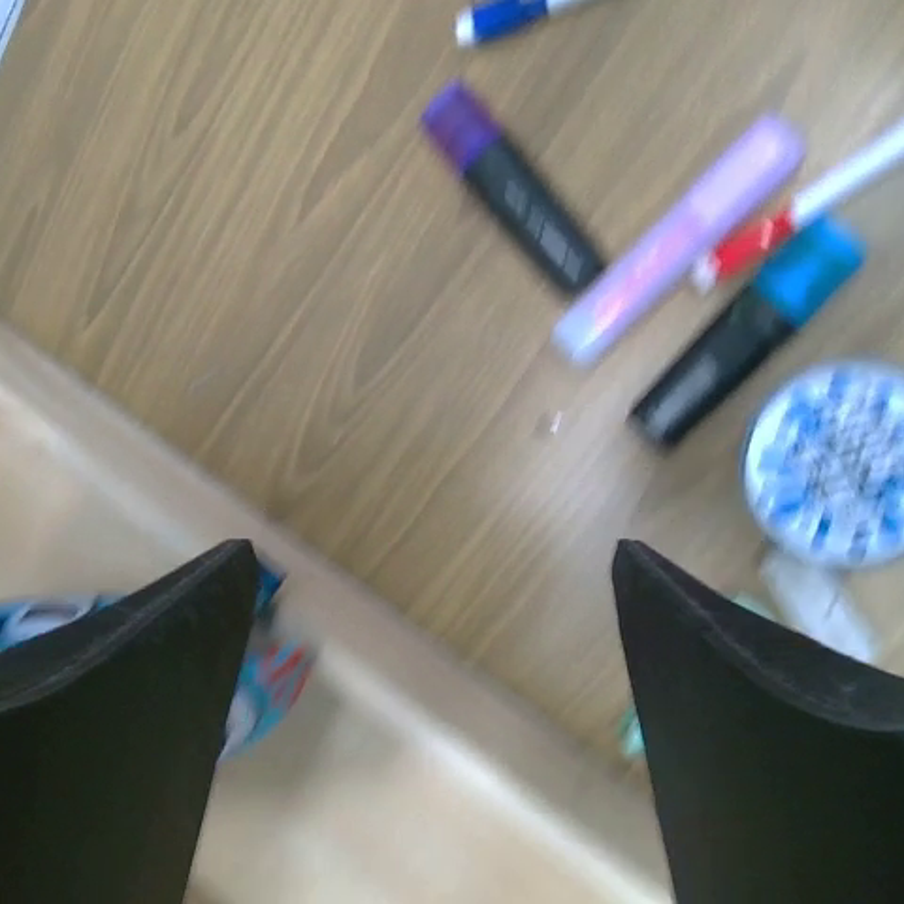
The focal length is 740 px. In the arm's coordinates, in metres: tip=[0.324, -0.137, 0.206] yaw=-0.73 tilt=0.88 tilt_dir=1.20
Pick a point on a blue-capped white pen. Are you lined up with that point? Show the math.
Blue-capped white pen: at (469, 32)
Spot straight below the gripper: (620, 474)
Offset right in the picture: about -0.062 m
Offset up in the picture: about 0.193 m
Picture right, in the arm's axes = (cos(yaw), sin(yaw)) = (cos(-0.73), sin(-0.73)) = (0.745, -0.667)
Picture up, in the arm's axes = (-sin(yaw), cos(yaw)) = (0.667, 0.745)
Move = offset right * picture right + offset up * picture up = -0.062 * (0.745, -0.667) + 0.193 * (0.667, 0.745) = (0.083, 0.185) m
New position = tip + move = (0.324, -0.137) + (0.083, 0.185) = (0.407, 0.048) m
Distance to move = sqrt(0.083^2 + 0.185^2) = 0.203 m
Lined up (within 0.02 m)? 0.203 >= 0.02, so no
